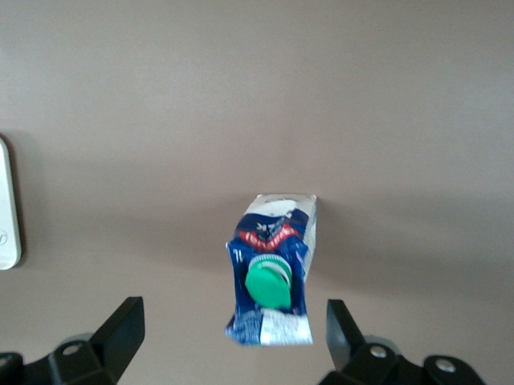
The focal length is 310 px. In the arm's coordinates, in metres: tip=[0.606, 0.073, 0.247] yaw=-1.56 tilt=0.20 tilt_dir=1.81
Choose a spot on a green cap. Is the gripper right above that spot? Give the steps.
Green cap: pixel (270, 276)
Going straight down, the gripper lands at: (255, 272)
Gap right in the picture: about 0.011 m
Gap up in the picture: about 0.000 m
Picture right, in the arm's axes = (cos(yaw), sin(yaw)) = (cos(-1.56), sin(-1.56)) = (0.011, -1.000)
Picture up, in the arm's axes = (-sin(yaw), cos(yaw)) = (1.000, 0.011)
Move = gap right * picture right + gap up * picture up = 0.011 * (0.011, -1.000) + 0.000 * (1.000, 0.011) = (0.000, -0.011) m
Target = tip + move = (0.606, 0.073) + (0.000, -0.011) = (0.606, 0.062) m
Length of the move = sqrt(0.000^2 + (-0.011)^2) = 0.011 m
Lined up (within 0.02 m)? 0.011 < 0.02, so yes
